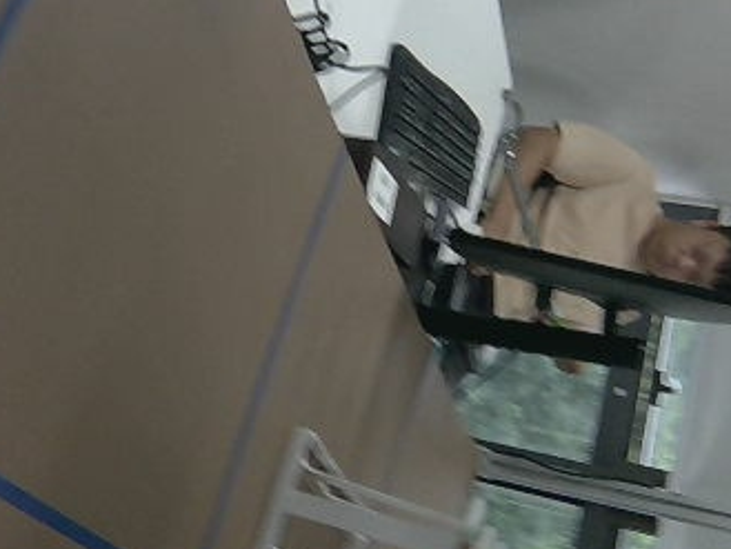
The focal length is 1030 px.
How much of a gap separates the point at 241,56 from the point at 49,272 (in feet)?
0.763

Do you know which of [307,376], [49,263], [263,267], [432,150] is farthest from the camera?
[432,150]

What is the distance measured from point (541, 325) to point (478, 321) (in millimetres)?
80

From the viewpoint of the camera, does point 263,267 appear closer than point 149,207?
No

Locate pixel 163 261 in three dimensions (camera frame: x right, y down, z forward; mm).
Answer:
(-128, -8, 649)

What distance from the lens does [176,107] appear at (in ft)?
2.079

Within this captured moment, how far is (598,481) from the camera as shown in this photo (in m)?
1.493

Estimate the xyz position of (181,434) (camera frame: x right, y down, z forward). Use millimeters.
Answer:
(-127, 110, 706)

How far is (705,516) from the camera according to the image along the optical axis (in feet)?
4.763

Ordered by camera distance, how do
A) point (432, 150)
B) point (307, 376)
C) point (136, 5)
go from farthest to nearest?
1. point (432, 150)
2. point (307, 376)
3. point (136, 5)

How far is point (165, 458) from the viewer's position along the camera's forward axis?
69.1 cm

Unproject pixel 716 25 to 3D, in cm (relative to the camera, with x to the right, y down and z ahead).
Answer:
(80.5, -57.3, 243.7)

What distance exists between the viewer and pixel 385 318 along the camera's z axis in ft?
3.559

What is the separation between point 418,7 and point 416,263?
1.093 feet

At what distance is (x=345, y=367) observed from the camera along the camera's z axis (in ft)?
3.252

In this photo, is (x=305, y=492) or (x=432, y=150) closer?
(x=305, y=492)

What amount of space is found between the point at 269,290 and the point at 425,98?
0.648 meters

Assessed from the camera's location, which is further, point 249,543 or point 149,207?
point 249,543

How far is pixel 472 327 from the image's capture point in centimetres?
137.8

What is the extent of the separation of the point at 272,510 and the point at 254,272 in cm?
21.8

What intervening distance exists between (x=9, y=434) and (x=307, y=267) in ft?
1.248

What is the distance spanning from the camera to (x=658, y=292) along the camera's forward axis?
43.37 inches

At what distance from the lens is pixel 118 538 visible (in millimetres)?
650
